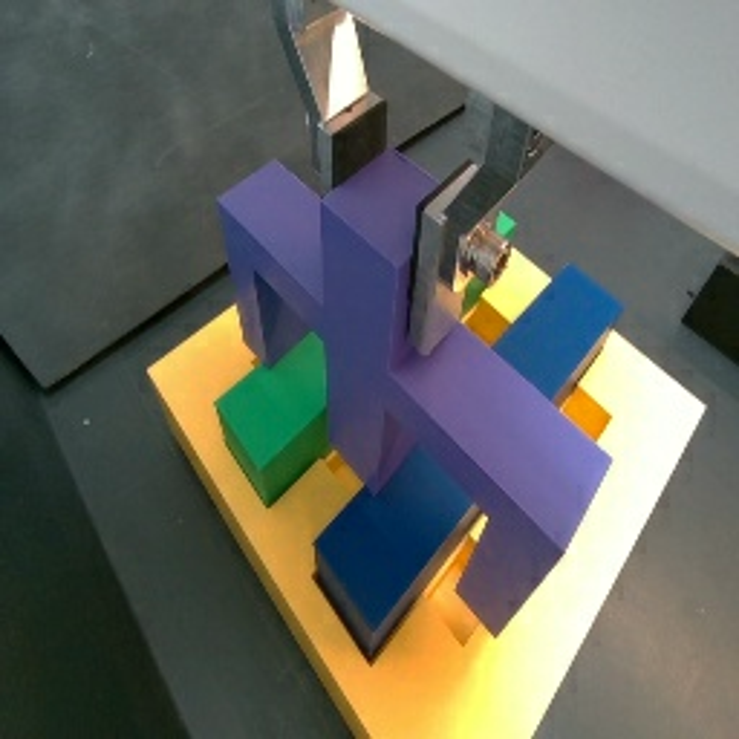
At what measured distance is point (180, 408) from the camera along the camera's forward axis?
0.810 feet

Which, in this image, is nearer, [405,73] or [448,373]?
[448,373]

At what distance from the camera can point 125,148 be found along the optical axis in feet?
1.06

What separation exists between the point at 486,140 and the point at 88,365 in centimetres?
32.1

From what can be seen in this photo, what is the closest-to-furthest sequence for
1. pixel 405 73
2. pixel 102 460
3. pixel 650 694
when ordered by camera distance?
pixel 650 694
pixel 102 460
pixel 405 73

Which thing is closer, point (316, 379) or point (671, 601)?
point (316, 379)

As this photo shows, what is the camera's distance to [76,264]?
0.31 m

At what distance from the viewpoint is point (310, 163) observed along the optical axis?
1.324 ft

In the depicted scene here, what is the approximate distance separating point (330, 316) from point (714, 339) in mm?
352

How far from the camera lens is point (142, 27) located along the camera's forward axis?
32.7cm

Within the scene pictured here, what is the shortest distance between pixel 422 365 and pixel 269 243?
2.74 inches

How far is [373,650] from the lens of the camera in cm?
19.3

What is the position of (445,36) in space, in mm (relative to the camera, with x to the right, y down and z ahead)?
(14, -43, 76)

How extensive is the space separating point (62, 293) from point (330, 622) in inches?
9.98

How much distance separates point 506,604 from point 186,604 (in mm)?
179

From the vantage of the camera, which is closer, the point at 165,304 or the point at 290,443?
the point at 290,443

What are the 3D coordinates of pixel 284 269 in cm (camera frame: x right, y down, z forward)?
(-2.8, -2.8, 16.7)

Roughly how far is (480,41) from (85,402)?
323 millimetres

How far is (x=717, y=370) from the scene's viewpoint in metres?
0.34

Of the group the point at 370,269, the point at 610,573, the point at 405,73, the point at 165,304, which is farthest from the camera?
the point at 405,73

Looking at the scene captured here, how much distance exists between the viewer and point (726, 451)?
0.31 meters

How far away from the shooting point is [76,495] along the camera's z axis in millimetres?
273

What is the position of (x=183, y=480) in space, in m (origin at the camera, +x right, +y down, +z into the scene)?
(-0.113, 0.051, 0.286)
